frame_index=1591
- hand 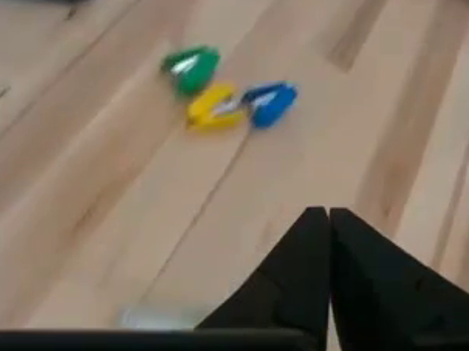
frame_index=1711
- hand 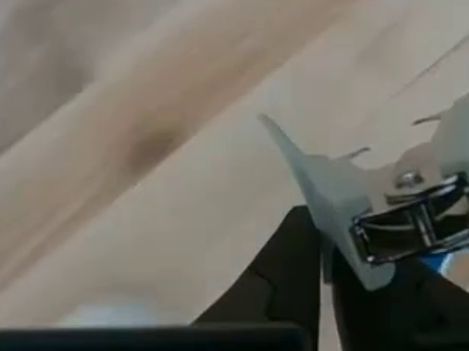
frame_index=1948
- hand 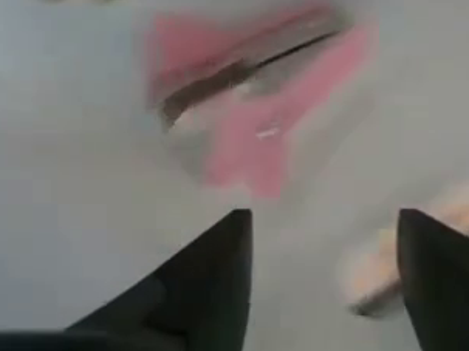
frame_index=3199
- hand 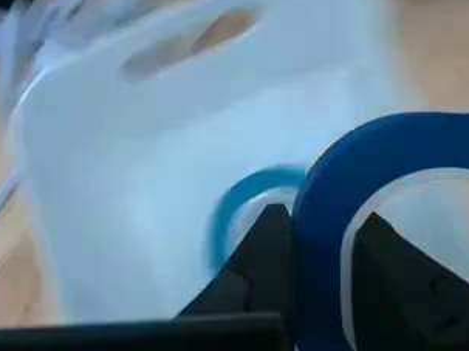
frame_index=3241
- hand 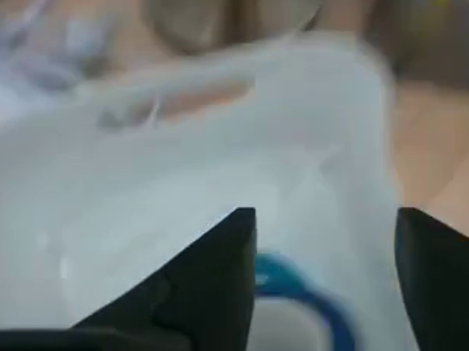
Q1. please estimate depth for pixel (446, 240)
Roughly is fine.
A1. The depth is 0.08 m.

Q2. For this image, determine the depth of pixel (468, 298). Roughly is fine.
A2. About 0.07 m from the camera.

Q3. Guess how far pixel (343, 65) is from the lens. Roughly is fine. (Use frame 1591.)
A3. The depth is 0.42 m.

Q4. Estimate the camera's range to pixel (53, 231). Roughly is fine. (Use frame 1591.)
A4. Around 0.29 m.

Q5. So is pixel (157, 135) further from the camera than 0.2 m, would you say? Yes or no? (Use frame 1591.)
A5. Yes

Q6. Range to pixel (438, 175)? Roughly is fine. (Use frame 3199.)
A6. Roughly 0.10 m.

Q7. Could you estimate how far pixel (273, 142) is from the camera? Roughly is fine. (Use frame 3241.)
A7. Maybe 0.23 m.

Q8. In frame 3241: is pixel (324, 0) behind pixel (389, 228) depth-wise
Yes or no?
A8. Yes

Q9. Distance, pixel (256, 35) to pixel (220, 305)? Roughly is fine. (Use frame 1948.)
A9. I get 0.08 m.

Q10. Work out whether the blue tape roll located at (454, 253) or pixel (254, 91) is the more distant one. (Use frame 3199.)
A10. Pixel (254, 91), by depth.

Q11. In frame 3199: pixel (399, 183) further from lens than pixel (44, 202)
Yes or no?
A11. No

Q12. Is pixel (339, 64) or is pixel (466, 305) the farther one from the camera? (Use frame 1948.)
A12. Pixel (339, 64), I'd say.

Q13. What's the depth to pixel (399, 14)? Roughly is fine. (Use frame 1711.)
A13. Somewhere near 0.21 m.

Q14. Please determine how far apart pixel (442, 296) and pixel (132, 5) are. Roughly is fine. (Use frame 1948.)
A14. That's roughly 0.10 m.

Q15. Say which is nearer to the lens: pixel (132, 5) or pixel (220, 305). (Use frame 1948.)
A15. Closer: pixel (220, 305)

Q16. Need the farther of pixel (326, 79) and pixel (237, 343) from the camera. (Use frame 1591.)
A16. That's pixel (326, 79).

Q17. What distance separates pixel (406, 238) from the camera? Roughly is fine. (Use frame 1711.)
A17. Its depth is about 0.08 m.

